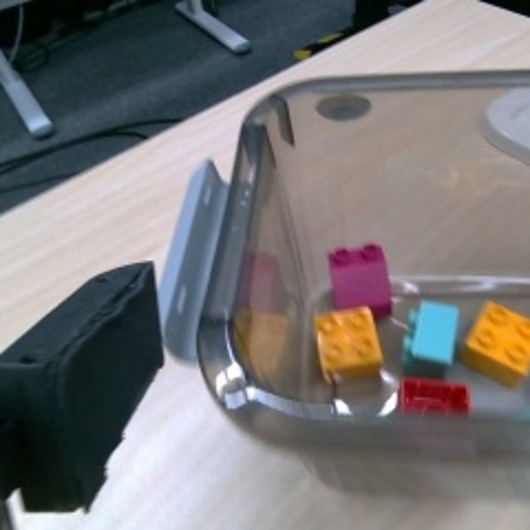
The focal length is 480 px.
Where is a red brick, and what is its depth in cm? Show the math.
Location: (436, 396)
Opposite edges: (400, 396), (469, 396)
Apparent size = 469 - 400 = 69 px
Actual size: about 3.2 cm
Depth = focal length * actual size / apparent size = 480 * 3.2 / 69 = 22.3 cm
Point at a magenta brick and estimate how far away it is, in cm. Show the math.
Location: (358, 274)
Opposite edges: (334, 287), (389, 279)
Apparent size = sqrt((389 - 334)^2 + (287 - 279)^2) = 56 px
Actual size: about 3.1 cm
Depth = focal length * actual size / apparent size = 480 * 3.1 / 56 = 26.6 cm
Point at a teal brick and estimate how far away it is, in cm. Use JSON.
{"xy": [433, 334], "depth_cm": 23.7}
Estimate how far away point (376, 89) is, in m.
0.212
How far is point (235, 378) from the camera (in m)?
0.128
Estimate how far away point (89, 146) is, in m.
1.450
